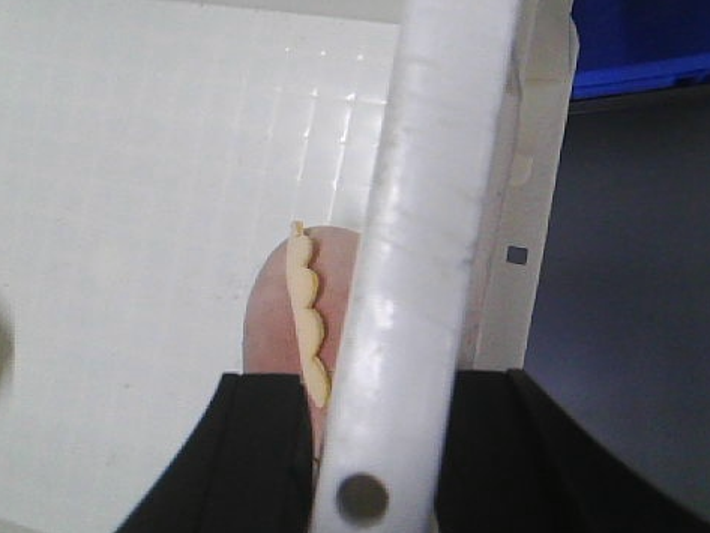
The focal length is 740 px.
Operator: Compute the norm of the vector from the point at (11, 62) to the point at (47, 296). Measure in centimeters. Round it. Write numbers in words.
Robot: thirteen centimetres
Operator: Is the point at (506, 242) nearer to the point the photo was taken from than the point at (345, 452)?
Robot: nope
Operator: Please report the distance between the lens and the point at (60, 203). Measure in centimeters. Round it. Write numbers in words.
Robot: thirty-seven centimetres
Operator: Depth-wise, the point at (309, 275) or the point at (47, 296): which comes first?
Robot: the point at (309, 275)
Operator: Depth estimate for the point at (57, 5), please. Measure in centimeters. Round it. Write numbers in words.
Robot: thirty-eight centimetres
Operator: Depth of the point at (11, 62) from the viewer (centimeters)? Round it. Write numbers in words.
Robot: thirty-nine centimetres
